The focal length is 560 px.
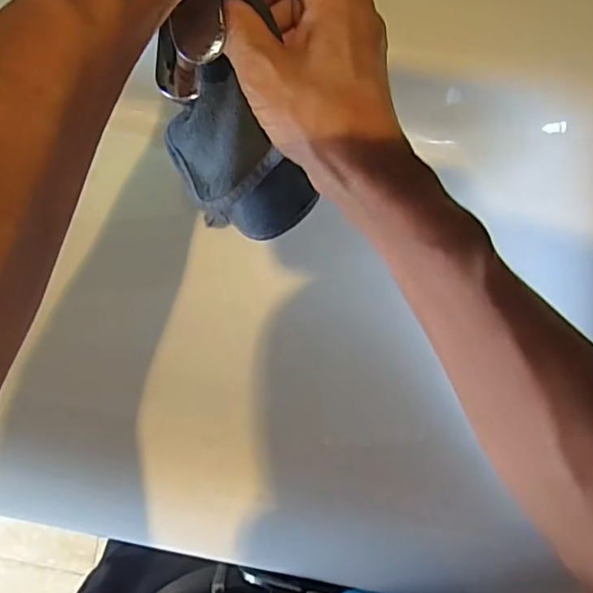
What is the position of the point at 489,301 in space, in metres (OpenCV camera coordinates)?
(0.078, 0.000, 0.240)

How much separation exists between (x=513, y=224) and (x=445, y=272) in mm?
166

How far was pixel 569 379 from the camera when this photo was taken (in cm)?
24.5

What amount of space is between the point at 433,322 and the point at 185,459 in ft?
0.623

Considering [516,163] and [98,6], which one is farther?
[516,163]

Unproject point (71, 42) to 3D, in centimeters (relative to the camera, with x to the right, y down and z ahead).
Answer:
(-6.4, -7.2, 14.7)

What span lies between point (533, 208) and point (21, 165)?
0.327m

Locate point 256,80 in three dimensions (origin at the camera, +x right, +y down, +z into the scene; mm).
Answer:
(-18, -93, 229)

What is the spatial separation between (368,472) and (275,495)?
0.060 m

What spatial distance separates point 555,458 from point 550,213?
17.6 cm

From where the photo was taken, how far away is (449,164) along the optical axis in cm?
41.0

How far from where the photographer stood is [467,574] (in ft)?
1.142

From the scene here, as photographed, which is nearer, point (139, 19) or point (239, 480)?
point (139, 19)

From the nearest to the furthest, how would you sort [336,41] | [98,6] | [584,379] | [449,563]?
[98,6] → [336,41] → [584,379] → [449,563]

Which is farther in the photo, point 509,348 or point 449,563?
point 449,563

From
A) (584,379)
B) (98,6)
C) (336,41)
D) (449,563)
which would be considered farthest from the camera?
(449,563)

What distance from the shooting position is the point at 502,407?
0.848 ft

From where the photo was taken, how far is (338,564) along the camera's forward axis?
1.179ft

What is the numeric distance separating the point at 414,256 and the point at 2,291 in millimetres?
166

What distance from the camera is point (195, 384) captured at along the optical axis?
38.9 cm

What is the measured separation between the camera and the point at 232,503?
0.364 m

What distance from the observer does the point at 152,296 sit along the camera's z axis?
18.25 inches

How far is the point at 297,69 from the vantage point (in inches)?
8.88
